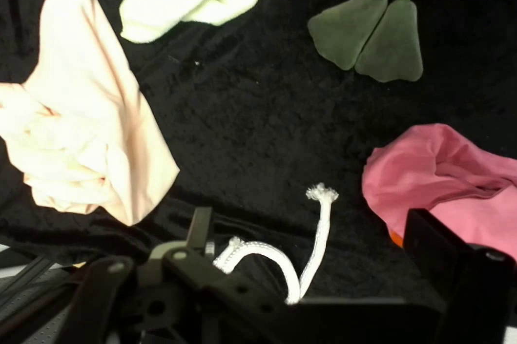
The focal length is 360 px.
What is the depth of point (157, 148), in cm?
43.1
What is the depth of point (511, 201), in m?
0.30
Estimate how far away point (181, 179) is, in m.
0.44
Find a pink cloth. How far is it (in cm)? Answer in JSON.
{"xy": [72, 121], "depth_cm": 40.0}
